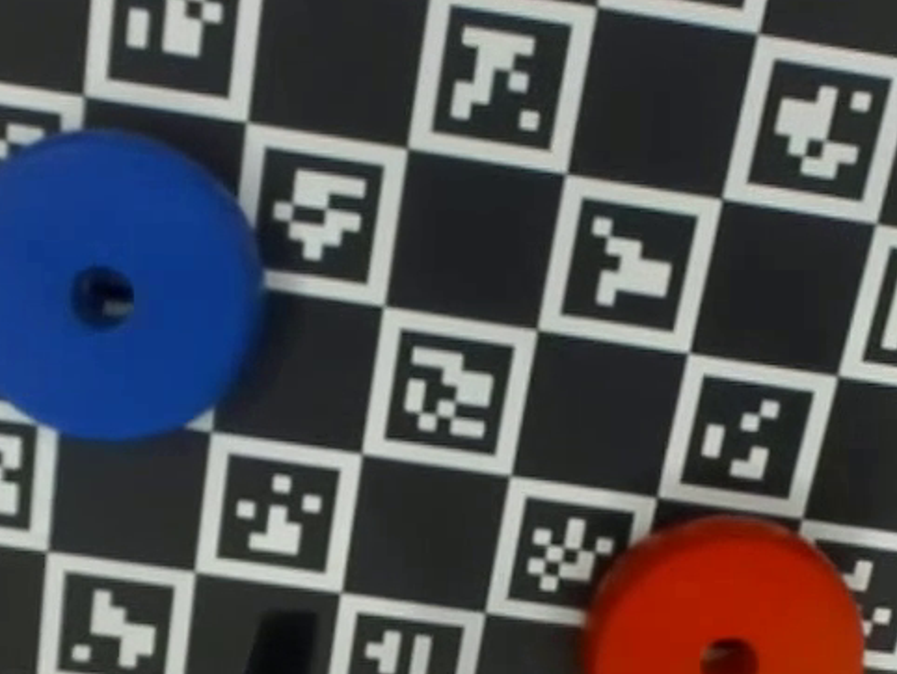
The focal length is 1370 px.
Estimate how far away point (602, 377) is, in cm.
17.8
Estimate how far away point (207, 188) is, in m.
0.16
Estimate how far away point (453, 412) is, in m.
0.18
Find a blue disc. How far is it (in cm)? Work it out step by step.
Pixel: (105, 246)
Edges: (106, 131), (106, 438)
Size in pixels = 438 − 131 = 307 px
True size ≈ 3.7 cm
Depth = focal length × true size ÷ size in pixels = 1370 × 3.7 ÷ 307 = 16.5 cm
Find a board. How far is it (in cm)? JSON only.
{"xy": [667, 144], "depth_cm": 16.9}
